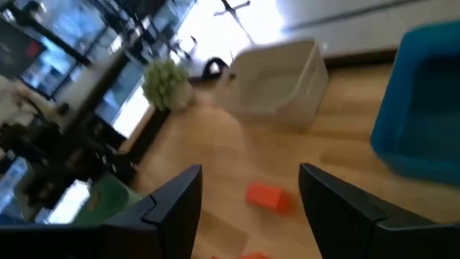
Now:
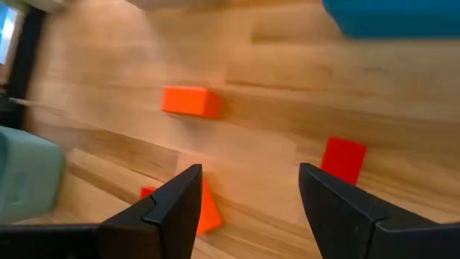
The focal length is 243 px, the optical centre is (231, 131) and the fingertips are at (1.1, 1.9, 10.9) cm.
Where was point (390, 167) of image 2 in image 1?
out of view
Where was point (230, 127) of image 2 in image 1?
[294, 224]
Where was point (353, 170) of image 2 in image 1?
out of view
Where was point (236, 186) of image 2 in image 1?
out of view
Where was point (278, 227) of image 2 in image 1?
out of view
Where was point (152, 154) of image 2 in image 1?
[226, 231]
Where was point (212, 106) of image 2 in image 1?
[284, 203]
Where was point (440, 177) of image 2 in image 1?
out of view
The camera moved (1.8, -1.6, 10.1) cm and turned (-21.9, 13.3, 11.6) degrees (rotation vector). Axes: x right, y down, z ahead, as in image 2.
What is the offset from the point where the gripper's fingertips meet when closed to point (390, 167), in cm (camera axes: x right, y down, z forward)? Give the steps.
Match in image 1: out of view, so can't triangulate
Depth by eye ≈ 19.4 cm
Right of the camera ≈ 12.9 cm
Down from the camera ≈ 2.9 cm
From the fingertips = (right, down, depth) − fingertips = (12.9, 2.9, 19.4) − (1.1, 1.9, 10.9) = (11.8, 1.0, 8.5) cm
Would the fingertips close on that exact spot? no
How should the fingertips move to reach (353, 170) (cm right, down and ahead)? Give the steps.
Match in image 1: out of view, so can't triangulate
Depth by eye ≈ 20.4 cm
Right of the camera = (x − centre x) × depth ÷ focal length = (353 − 231) × 20.4 ÷ 243 = 10.2 cm
Down from the camera = (y − centre y) × depth ÷ focal length = (170 − 131) × 20.4 ÷ 243 = 3.3 cm
From the fingertips = (right, down, depth) − fingertips = (10.2, 3.3, 20.4) − (1.1, 1.9, 10.9) = (9.1, 1.4, 9.5) cm
Would the fingertips close on that exact spot? no
